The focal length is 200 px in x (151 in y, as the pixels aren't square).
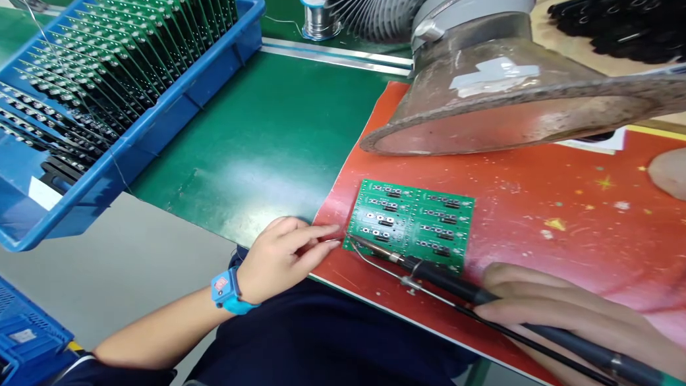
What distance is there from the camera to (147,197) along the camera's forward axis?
242 millimetres

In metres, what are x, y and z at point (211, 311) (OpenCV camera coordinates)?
(-0.131, 0.161, 0.190)

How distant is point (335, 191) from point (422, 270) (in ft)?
0.439

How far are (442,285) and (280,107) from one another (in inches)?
13.16

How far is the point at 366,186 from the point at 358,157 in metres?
0.055

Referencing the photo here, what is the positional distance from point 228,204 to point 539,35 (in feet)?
1.648

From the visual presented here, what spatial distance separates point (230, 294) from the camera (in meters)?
0.187

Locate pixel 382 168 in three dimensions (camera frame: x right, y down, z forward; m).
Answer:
(0.048, -0.043, 0.296)

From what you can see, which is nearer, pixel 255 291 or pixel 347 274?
pixel 255 291

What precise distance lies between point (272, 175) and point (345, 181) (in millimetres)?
99

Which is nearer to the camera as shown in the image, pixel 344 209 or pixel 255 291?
pixel 255 291

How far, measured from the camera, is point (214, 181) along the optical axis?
0.851 ft

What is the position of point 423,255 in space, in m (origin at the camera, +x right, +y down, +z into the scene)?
(0.080, 0.087, 0.269)

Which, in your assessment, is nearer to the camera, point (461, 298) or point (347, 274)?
point (461, 298)

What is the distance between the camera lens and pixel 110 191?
21.3 cm

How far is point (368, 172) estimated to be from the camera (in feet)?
0.962

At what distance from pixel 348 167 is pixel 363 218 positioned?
8.8 centimetres

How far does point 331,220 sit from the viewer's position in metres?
0.274

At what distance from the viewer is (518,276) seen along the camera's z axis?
8.04 inches

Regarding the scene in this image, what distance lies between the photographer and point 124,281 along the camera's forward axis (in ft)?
2.570

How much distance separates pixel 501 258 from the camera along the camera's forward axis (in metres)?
0.295
